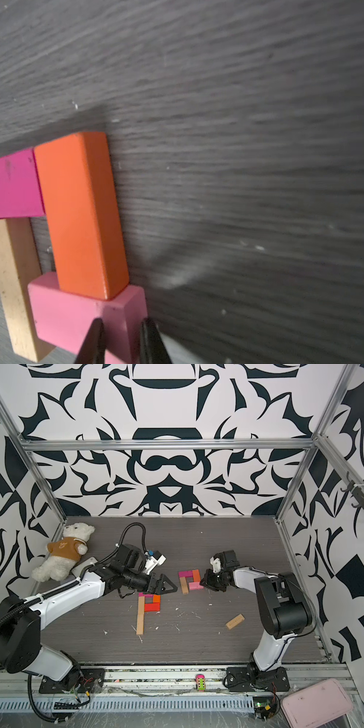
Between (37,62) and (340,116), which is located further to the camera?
(37,62)

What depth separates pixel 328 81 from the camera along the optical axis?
0.225 ft

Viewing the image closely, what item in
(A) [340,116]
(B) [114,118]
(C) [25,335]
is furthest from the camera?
(C) [25,335]

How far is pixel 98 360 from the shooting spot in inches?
2.71

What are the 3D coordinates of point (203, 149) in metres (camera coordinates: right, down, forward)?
(0.006, -0.010, 0.081)

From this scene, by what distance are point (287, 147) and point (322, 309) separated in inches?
1.68

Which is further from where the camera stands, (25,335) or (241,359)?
(25,335)

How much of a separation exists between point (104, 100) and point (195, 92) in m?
0.036

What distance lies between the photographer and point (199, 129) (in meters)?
0.081

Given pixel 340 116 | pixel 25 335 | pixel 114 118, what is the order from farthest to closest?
1. pixel 25 335
2. pixel 114 118
3. pixel 340 116

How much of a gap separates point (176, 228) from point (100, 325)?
0.042 m

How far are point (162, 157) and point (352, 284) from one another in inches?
2.40

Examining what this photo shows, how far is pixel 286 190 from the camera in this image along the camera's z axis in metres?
0.075

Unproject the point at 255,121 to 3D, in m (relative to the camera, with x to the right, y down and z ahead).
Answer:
(0.019, -0.016, 0.075)

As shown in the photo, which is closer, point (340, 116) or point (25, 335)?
point (340, 116)

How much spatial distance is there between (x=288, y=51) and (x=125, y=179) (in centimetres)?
6.1

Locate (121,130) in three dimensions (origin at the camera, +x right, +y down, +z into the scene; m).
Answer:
(-0.023, -0.018, 0.091)

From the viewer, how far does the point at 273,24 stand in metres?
0.070

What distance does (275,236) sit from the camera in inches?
3.08

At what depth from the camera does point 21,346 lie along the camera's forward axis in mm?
120

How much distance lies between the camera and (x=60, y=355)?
13.1 centimetres

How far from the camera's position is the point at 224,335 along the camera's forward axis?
89 mm
